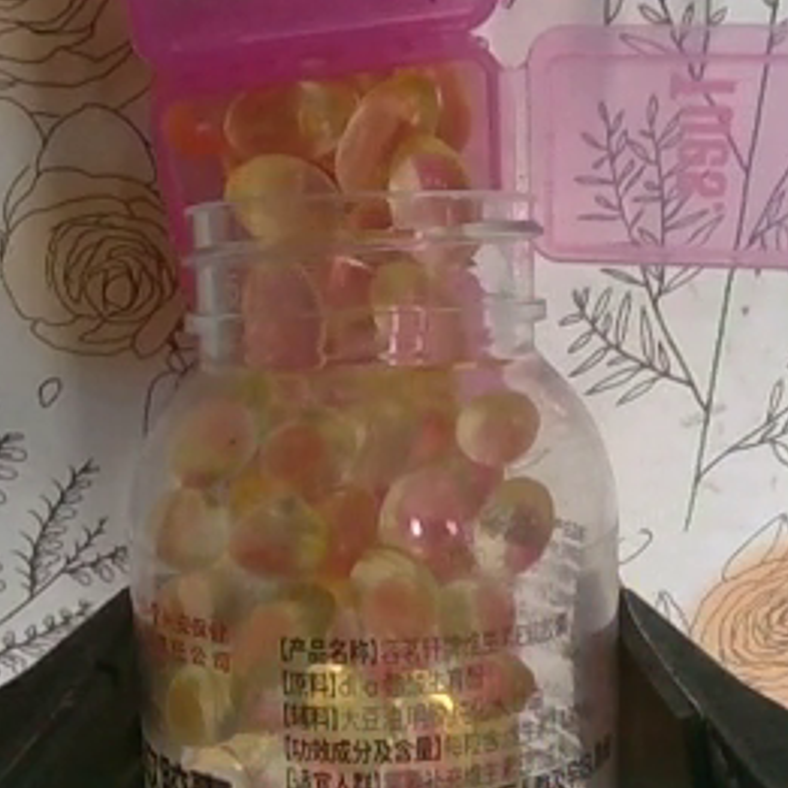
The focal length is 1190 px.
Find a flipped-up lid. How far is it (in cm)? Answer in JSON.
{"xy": [732, 143], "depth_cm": 16.3}
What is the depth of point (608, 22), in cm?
15.0
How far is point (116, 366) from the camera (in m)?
0.164
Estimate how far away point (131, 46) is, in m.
0.140
